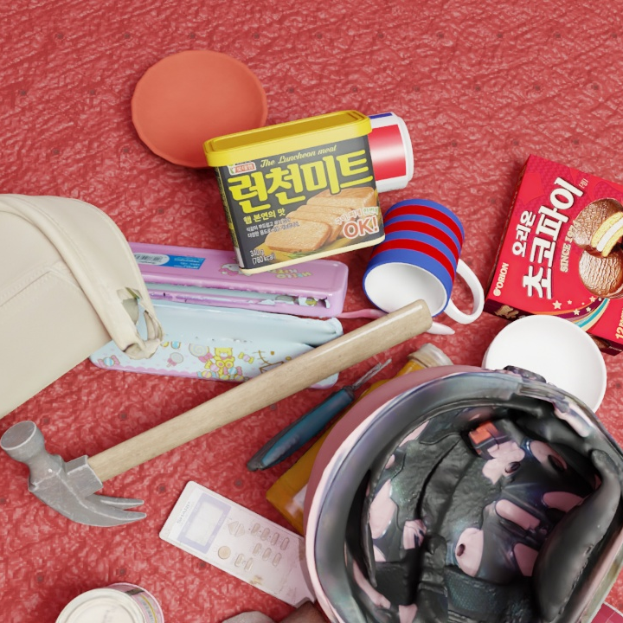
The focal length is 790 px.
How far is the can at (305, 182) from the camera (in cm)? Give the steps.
Edges: (209, 164), (372, 128)
True size ≈ 13.7 cm
Size in pixels = √((372 − 209)² + (164 − 128)²) = 167 px
Distance = focal length × true size / size in pixels = 790 × 13.7 / 167 = 64.8 cm
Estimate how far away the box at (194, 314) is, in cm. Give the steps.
Edges: (131, 251), (347, 272)
True size ≈ 18.5 cm
Size in pixels = √((347 − 131)² + (272 − 251)²) = 217 px
Distance = focal length × true size / size in pixels = 790 × 18.5 / 217 = 67.4 cm
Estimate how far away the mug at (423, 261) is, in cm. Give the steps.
Edges: (432, 201), (433, 316)
True size ≈ 10.1 cm
Size in pixels = √((433 − 432)² + (316 − 201)²) = 115 px
Distance = focal length × true size / size in pixels = 790 × 10.1 / 115 = 69.4 cm
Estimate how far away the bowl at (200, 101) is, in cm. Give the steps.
Edges: (131, 110), (268, 110)
True size ≈ 12.7 cm
Size in pixels = 268 − 131 = 137 px
Distance = focal length × true size / size in pixels = 790 × 12.7 / 137 = 73.2 cm
